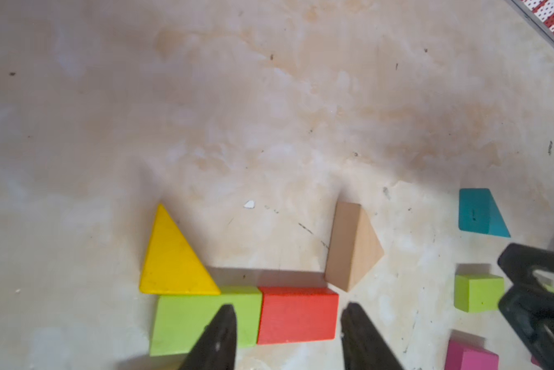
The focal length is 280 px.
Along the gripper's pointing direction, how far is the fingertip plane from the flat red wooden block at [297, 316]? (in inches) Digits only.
2.3

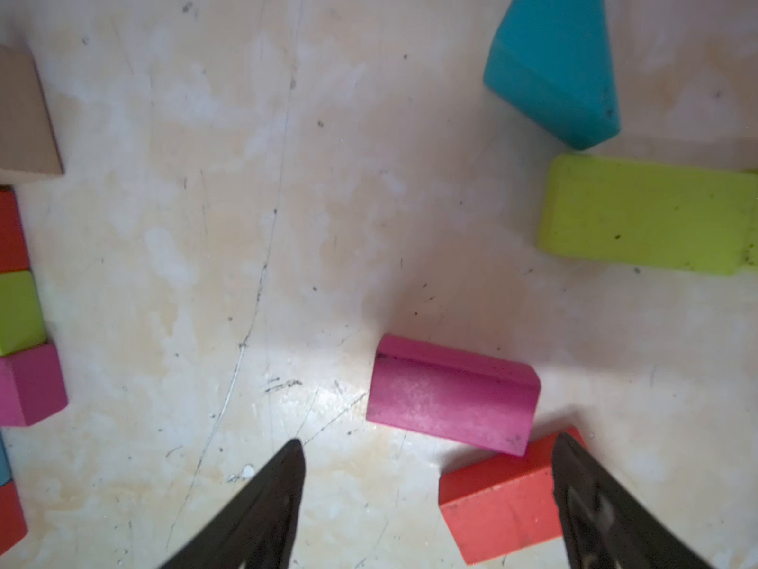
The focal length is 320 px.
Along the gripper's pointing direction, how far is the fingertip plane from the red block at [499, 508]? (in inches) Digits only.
0.4

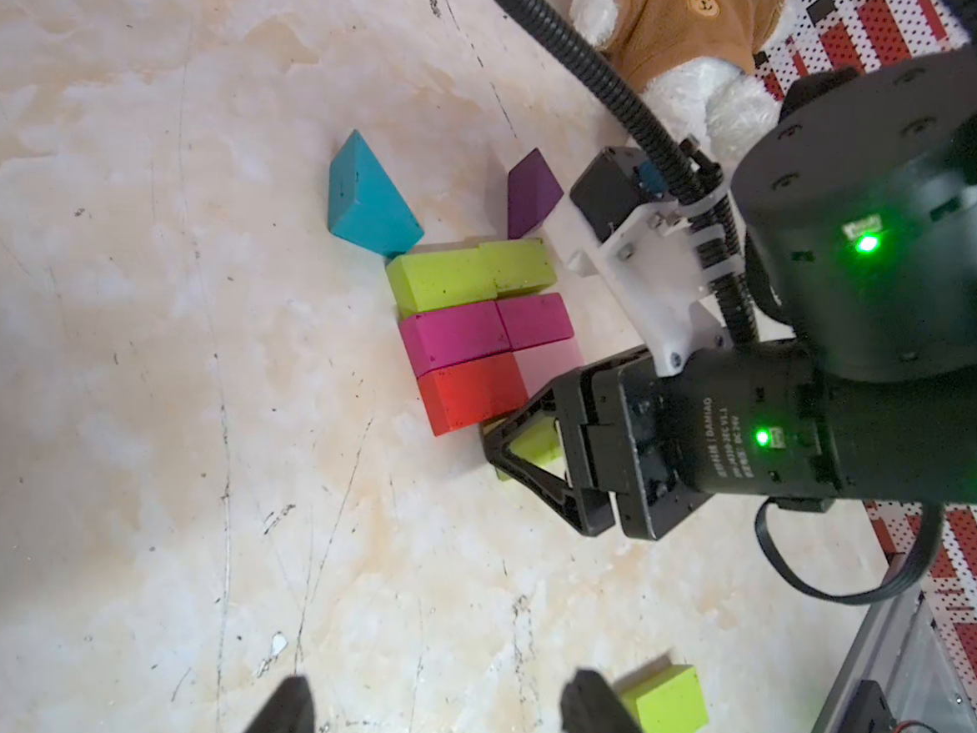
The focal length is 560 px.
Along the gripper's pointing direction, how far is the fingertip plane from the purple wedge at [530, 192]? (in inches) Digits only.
12.3

